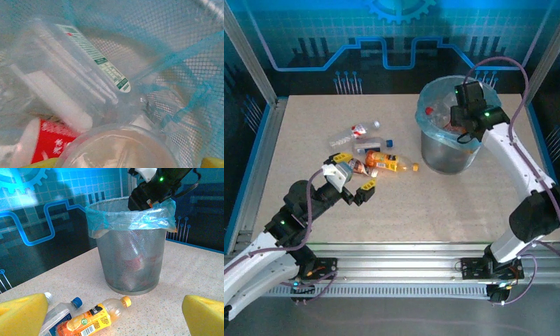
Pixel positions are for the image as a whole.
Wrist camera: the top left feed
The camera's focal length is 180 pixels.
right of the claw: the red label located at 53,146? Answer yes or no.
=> No.
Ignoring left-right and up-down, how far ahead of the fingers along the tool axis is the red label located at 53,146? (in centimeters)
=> It's 3.0 cm.
